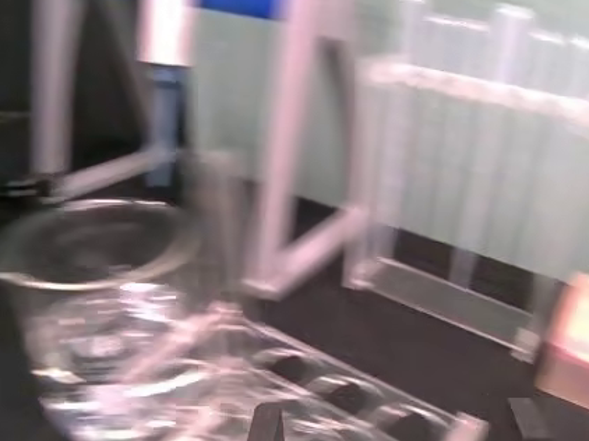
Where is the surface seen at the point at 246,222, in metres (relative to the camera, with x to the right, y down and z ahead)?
(-0.048, 0.003, 0.579)

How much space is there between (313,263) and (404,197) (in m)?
0.433

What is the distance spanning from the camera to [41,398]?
1.178 feet

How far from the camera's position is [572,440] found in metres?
0.318

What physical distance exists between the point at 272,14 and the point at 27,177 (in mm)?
218

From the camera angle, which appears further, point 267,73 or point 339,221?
point 267,73

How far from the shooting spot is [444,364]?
380 millimetres

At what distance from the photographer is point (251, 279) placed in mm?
454

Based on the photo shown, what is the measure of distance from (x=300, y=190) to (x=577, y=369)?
0.717 metres

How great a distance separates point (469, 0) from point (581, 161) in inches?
17.72

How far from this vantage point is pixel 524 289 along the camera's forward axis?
470 mm

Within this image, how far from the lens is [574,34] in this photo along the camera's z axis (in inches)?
25.44

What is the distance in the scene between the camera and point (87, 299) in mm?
273

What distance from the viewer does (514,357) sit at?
0.383 meters

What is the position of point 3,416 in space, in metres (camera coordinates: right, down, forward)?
(-0.176, 0.120, 0.348)

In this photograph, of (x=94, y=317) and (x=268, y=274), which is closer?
(x=94, y=317)

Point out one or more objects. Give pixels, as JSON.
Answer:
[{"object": "beaker", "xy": [87, 304]}]

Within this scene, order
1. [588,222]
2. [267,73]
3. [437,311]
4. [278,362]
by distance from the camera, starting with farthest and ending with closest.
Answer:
[267,73]
[588,222]
[437,311]
[278,362]
